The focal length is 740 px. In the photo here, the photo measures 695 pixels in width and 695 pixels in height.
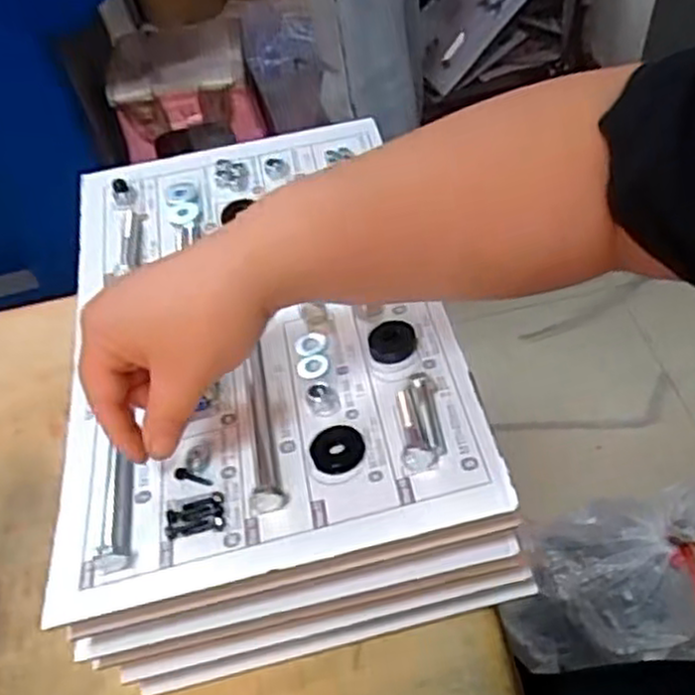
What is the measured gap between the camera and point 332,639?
1.379 feet

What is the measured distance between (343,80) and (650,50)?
619 mm

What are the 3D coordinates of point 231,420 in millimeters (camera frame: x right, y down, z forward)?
(-67, 45, 444)

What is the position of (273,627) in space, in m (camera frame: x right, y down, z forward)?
(-0.041, 0.159, 0.408)

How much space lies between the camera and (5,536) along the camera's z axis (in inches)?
21.05

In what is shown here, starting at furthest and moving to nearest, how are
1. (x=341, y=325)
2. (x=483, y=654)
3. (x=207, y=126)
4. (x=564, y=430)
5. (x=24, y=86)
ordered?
1. (x=207, y=126)
2. (x=24, y=86)
3. (x=564, y=430)
4. (x=341, y=325)
5. (x=483, y=654)

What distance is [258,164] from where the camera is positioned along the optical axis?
2.034 feet

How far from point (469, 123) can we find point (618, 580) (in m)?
0.62

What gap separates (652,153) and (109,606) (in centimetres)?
32.8

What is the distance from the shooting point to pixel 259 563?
36.2cm

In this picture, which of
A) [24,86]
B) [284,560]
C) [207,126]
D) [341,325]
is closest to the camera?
[284,560]

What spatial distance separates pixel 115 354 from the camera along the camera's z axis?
37.1 cm

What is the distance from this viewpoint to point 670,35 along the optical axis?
145.3cm

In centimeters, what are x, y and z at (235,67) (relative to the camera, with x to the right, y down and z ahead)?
(-23.2, -59.6, 171.3)

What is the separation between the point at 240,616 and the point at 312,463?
90 mm

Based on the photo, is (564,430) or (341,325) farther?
(564,430)

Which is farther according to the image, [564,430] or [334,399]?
[564,430]

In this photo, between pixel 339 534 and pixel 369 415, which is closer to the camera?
pixel 339 534

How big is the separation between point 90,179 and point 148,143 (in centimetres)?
115.6

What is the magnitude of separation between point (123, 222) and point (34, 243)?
1308 millimetres

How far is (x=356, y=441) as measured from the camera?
1.343ft

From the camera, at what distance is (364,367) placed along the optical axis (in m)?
0.45

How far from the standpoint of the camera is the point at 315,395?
0.44m
